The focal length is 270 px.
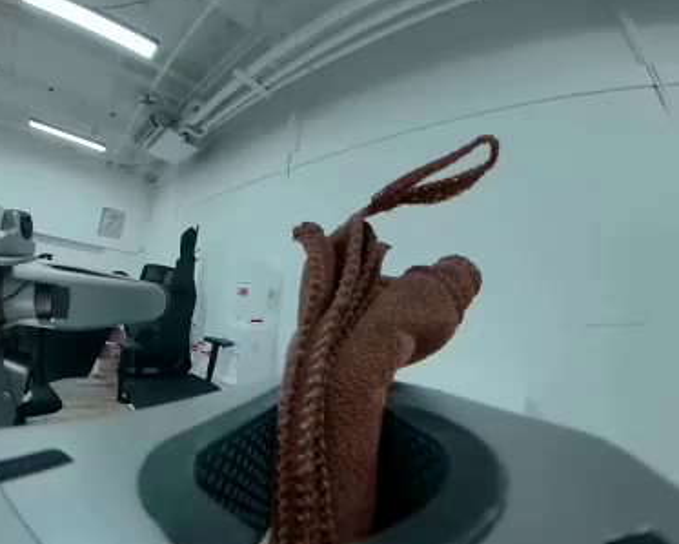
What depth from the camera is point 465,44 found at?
138.1cm

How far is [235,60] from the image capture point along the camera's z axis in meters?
2.211

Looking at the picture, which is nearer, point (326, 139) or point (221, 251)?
point (326, 139)

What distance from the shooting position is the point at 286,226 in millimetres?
2177

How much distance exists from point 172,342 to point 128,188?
16.383 ft

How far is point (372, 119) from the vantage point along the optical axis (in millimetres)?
1788

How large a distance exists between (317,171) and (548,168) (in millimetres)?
1556

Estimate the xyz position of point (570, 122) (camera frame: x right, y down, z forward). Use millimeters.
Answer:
(1143, -703, 997)

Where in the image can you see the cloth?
[348,352]

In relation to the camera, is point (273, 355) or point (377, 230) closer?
point (377, 230)

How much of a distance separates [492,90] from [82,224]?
6.528 m

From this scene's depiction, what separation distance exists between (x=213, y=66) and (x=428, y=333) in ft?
12.175

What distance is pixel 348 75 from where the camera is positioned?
2.023m

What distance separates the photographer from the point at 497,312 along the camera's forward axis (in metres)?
1.165

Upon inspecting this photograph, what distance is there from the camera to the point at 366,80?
1882 millimetres

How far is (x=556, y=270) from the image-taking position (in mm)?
1024

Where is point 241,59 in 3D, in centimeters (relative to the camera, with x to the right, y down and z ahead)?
(-103.4, -220.1, 228.6)

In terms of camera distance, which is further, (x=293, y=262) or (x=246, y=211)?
(x=246, y=211)
